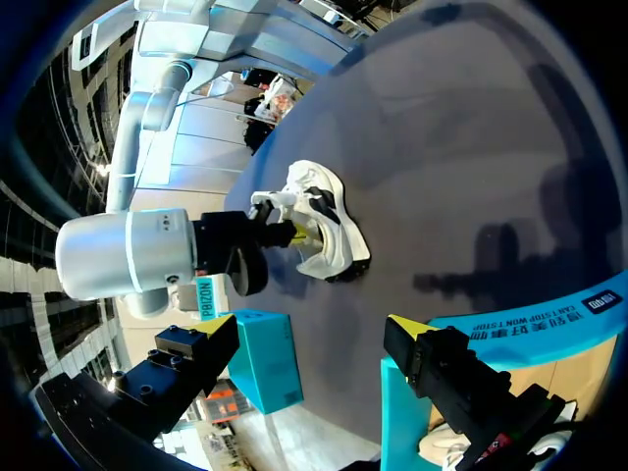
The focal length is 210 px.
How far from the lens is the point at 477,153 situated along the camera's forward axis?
20.3cm

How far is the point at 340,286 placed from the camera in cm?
41.6

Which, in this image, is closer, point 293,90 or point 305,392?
point 305,392

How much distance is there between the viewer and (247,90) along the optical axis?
2.415 meters

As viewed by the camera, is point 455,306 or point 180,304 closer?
point 455,306

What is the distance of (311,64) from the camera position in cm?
63.1

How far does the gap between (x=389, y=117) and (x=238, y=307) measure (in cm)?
98.7

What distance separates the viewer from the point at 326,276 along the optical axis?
333 millimetres

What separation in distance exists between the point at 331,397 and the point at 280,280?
0.375 metres

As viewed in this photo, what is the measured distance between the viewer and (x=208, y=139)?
2.221 m

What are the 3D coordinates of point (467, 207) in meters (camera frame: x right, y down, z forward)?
(0.213, -0.045, 0.224)

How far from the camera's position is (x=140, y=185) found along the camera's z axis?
5.096ft

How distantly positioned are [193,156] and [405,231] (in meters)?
2.608

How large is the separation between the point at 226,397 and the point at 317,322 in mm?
4286

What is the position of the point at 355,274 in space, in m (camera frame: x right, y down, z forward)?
(0.083, 0.064, 0.386)

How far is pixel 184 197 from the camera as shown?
1.976 m

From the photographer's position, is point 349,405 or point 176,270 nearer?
point 176,270

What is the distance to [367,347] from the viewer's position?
35.3 cm

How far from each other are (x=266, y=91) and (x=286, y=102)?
0.445 meters

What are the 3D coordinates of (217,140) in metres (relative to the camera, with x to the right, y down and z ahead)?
(-1.249, -1.312, 2.301)

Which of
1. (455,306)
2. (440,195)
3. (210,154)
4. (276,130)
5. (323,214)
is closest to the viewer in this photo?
(455,306)

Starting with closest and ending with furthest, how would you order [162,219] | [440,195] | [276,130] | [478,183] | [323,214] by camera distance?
[162,219], [478,183], [440,195], [323,214], [276,130]

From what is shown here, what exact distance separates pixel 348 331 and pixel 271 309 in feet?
1.130
